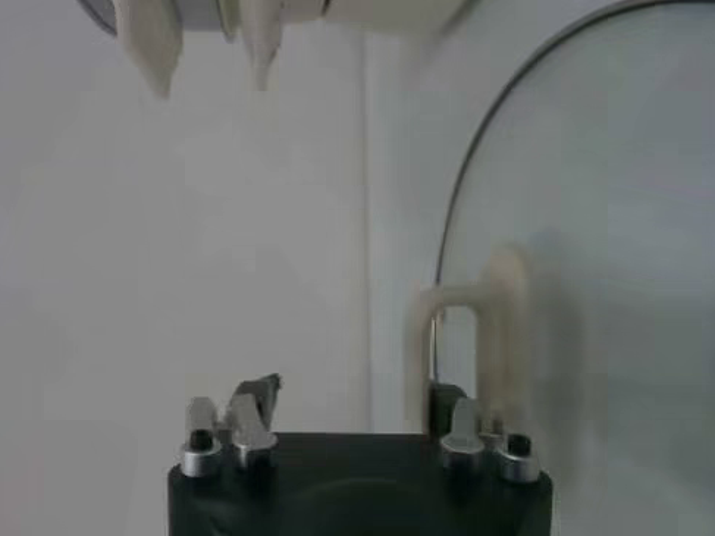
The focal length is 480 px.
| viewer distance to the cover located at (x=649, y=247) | 17.5 centimetres. |
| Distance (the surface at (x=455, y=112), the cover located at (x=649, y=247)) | 17.6 centimetres. |
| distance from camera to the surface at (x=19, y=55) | 50.3 centimetres. |
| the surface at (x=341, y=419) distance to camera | 56.8 centimetres. |
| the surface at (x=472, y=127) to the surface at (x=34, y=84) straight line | 48.8 centimetres. |
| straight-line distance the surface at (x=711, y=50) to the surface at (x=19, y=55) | 61.6 centimetres. |
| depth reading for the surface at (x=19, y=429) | 50.9 centimetres. |
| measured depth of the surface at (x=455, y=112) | 31.8 centimetres. |
